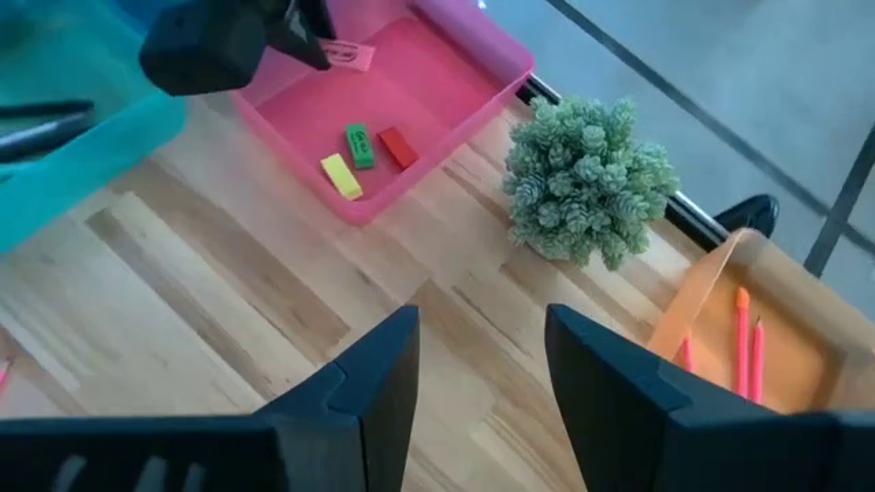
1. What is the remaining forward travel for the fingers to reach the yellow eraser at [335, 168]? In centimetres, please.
33.4 cm
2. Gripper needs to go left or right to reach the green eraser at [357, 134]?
Left
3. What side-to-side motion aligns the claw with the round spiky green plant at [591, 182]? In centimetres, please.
10.1 cm to the right
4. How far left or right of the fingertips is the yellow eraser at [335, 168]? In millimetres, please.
119 mm to the left
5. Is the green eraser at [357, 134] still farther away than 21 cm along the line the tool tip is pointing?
Yep
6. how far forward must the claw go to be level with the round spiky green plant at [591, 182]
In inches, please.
9.5 in
